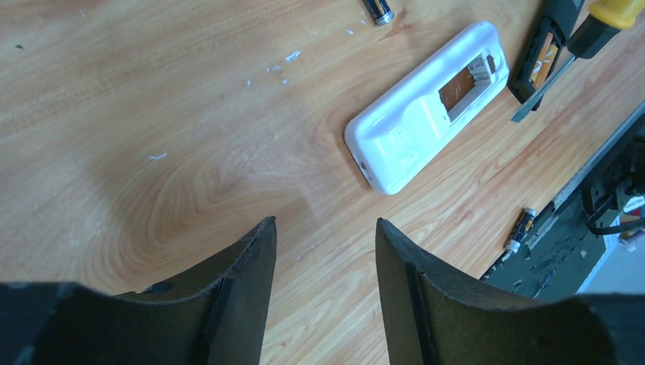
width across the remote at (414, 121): 1.9in
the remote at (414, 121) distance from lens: 7.2in
